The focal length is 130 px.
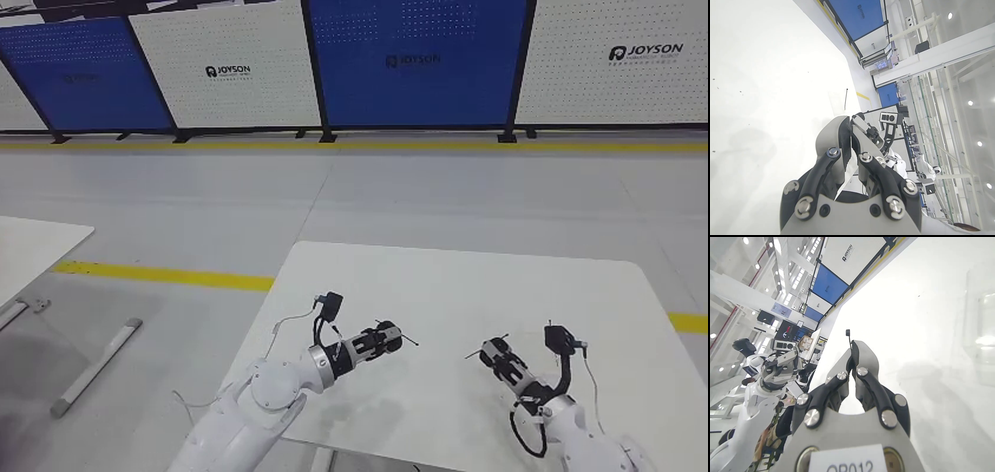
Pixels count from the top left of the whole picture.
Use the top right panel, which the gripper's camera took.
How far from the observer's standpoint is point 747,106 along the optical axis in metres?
0.181

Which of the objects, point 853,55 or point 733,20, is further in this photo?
point 853,55

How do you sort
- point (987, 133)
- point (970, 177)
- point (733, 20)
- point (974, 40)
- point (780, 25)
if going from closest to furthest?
point (733, 20), point (780, 25), point (974, 40), point (987, 133), point (970, 177)

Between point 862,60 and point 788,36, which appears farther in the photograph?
point 862,60

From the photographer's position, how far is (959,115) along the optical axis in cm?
365.0

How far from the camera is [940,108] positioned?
4047mm

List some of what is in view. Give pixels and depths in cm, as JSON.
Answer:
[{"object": "thin black strip", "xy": [845, 100], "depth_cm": 56.0}]

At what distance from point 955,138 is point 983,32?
285.5cm

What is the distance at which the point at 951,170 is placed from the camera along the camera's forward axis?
393.1 cm

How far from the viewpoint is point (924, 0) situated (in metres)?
3.452

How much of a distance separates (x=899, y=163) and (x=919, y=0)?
5.032 m

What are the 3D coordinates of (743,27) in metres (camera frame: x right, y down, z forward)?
(-0.186, -0.154, 0.208)

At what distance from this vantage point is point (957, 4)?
292.0cm

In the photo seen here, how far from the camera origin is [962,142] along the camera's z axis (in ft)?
11.866

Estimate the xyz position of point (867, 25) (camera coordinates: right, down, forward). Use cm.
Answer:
(30.6, -194.5, 268.5)

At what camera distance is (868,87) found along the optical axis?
3681mm

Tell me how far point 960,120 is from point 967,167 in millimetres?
1484

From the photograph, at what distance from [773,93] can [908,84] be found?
4668 mm
